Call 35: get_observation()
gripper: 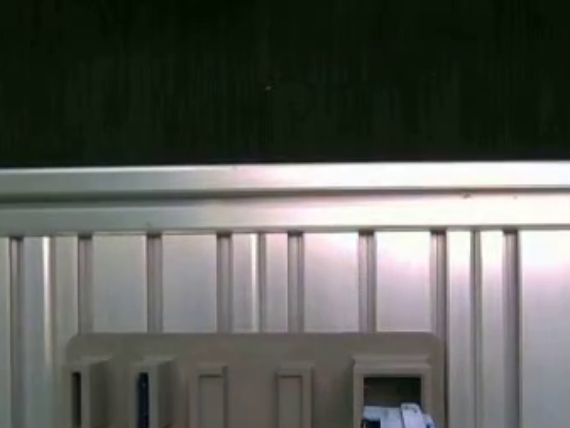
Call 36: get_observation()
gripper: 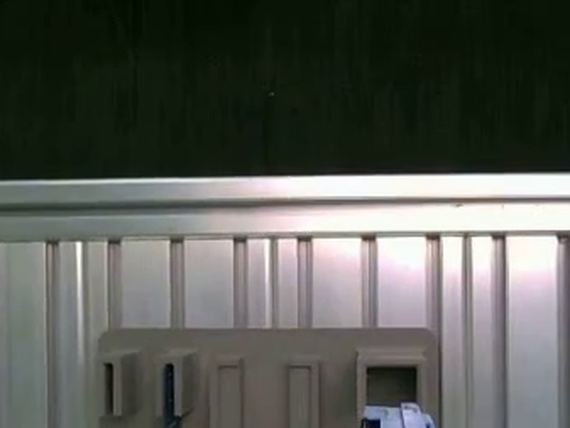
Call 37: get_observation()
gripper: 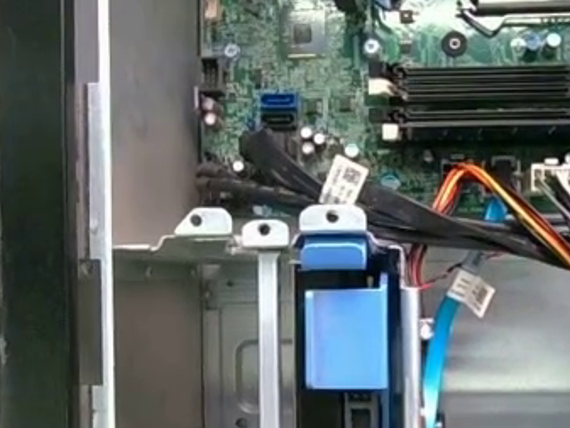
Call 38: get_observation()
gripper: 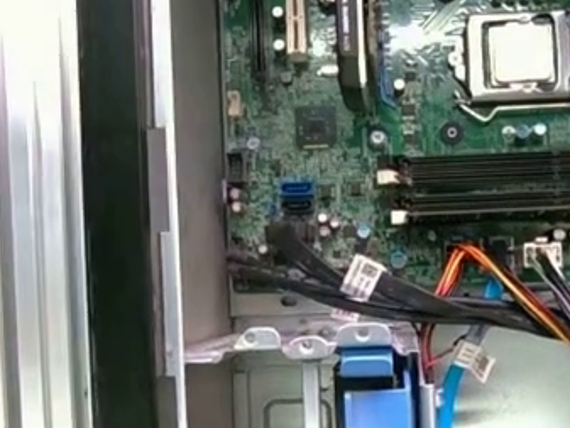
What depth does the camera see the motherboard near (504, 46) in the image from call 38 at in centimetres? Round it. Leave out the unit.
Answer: 35
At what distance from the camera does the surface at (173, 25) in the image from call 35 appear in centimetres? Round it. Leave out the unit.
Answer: 127
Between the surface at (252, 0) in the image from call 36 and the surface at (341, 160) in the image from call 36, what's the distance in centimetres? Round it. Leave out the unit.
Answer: 34
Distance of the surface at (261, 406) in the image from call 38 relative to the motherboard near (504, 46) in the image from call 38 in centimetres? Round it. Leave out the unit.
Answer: 23
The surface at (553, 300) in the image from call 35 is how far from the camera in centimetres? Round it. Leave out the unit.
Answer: 35
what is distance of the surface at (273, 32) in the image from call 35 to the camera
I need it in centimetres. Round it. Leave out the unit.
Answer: 124
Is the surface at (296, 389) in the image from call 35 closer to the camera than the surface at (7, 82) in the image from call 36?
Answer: Yep
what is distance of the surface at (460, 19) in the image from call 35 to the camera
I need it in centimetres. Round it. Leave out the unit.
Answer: 119
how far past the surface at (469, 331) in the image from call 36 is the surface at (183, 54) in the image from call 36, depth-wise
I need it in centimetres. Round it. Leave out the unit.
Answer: 91
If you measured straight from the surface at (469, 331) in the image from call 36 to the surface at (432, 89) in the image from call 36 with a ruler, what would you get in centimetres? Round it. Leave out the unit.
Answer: 90
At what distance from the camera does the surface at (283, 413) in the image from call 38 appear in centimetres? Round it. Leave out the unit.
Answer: 36
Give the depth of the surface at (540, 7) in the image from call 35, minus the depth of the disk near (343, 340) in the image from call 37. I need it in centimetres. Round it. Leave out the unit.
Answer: 100
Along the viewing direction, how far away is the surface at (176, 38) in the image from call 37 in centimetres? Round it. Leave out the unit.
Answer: 30
